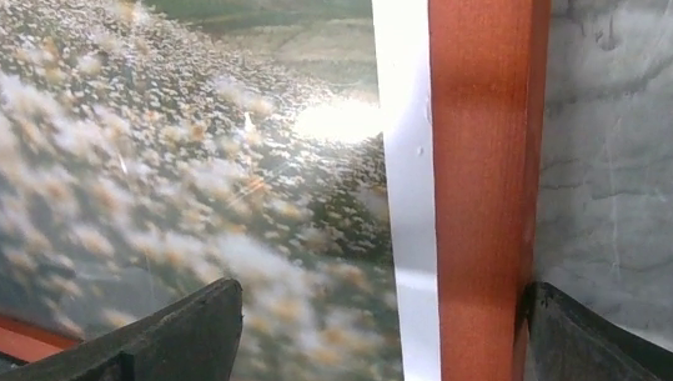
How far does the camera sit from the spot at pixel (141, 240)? 20.7 centimetres
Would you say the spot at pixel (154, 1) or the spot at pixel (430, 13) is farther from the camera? the spot at pixel (154, 1)
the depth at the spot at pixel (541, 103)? 11.9 centimetres
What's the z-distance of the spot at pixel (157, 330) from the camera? 10.5 centimetres
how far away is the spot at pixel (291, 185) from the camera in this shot 16.1 centimetres
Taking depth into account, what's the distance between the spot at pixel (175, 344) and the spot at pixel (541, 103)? 9.3 centimetres
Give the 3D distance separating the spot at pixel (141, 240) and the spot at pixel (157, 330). 10.9 centimetres
